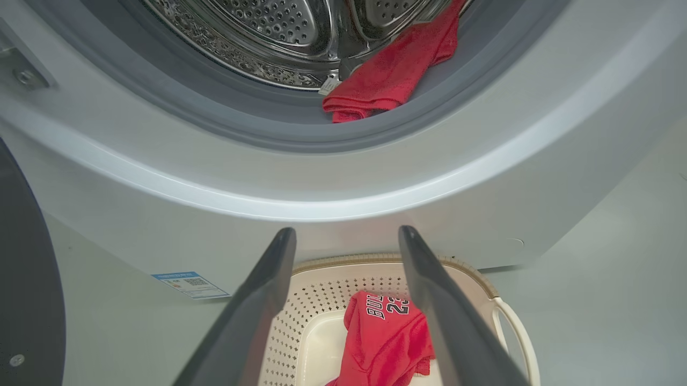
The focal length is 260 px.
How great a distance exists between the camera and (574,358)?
1.405 ft

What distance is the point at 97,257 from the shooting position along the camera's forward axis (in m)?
0.40

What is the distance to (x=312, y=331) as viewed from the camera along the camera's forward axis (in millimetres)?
390

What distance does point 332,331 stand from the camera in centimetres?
39.3

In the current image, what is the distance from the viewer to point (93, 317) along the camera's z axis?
1.168 ft

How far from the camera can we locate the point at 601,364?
42.8 cm

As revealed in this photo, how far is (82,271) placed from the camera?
388mm

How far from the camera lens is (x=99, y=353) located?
0.33 metres
